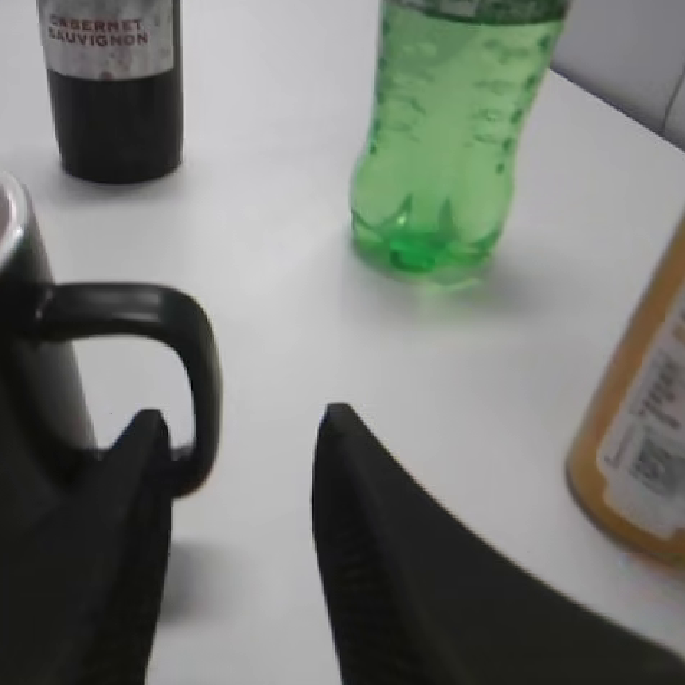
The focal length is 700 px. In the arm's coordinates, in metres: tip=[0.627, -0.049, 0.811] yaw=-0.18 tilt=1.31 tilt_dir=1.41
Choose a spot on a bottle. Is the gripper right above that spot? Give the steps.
Bottle: at (114, 65)
Spot straight below the gripper: (258, 630)
Offset right in the picture ≈ -0.051 m
Offset up in the picture ≈ 0.212 m
Picture right, in the arm's axes = (cos(yaw), sin(yaw)) = (cos(-0.18), sin(-0.18)) = (0.984, -0.179)
Picture up, in the arm's axes = (-sin(yaw), cos(yaw)) = (0.179, 0.984)
Move = offset right × picture right + offset up × picture up = -0.051 × (0.984, -0.179) + 0.212 × (0.179, 0.984) = (-0.012, 0.218) m
New position = tip + move = (0.627, -0.049) + (-0.012, 0.218) = (0.615, 0.169) m
Distance to move = √((-0.012)² + 0.218²) = 0.218 m
Lined up (within 0.02 m)? 0.218 ≥ 0.02, so no
